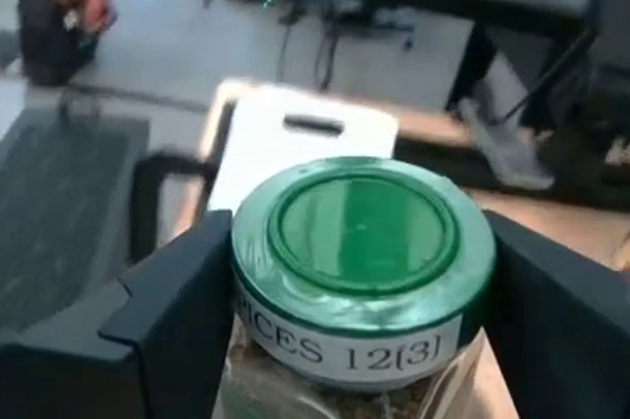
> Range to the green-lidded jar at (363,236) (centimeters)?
8.8 centimeters
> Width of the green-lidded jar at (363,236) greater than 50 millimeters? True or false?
false
